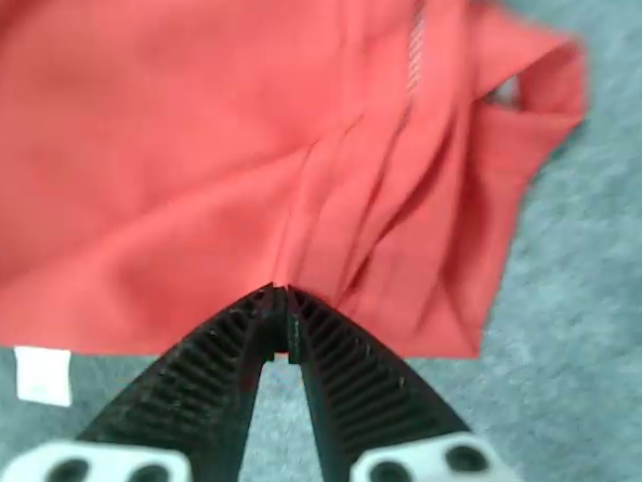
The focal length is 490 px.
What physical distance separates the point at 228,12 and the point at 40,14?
0.063m

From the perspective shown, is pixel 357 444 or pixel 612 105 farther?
pixel 612 105

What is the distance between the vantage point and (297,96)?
0.163 m

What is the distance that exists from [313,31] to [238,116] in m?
0.037

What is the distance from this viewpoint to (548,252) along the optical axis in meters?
0.171

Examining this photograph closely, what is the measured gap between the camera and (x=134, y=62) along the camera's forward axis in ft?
0.534

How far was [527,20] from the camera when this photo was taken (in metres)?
0.149

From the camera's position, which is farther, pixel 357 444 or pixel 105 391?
pixel 105 391

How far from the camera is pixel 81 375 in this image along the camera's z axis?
0.662 feet

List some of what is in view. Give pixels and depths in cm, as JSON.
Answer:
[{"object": "red shirt", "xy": [195, 153], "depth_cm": 17.1}]

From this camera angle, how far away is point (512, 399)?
190mm

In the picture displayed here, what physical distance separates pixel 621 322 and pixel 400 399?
0.402ft

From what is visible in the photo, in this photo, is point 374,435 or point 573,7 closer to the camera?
point 374,435

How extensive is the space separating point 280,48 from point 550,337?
139 mm

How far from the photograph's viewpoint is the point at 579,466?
0.196 meters

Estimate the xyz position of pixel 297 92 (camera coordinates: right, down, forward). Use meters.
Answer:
(-0.008, -0.049, 0.163)

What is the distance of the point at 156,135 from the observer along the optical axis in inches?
6.74

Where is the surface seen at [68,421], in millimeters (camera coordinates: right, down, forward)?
(-106, 76, 208)
